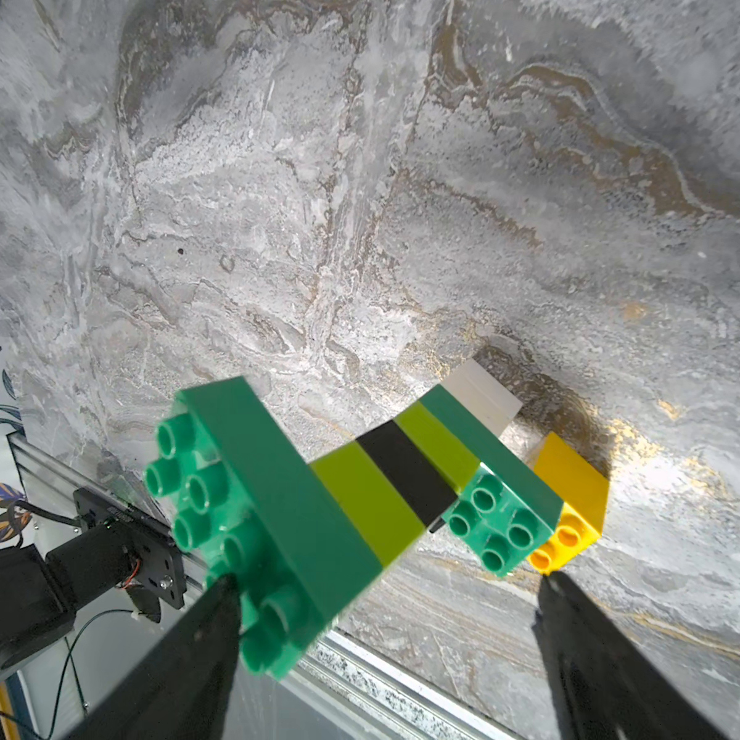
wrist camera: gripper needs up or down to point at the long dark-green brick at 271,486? Per the wrist feed, pointing the jaws at the long dark-green brick at 271,486 needs a move up.
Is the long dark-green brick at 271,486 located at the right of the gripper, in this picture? No.
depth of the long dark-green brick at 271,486 The camera is separated from the long dark-green brick at 271,486 by 9.0 cm.
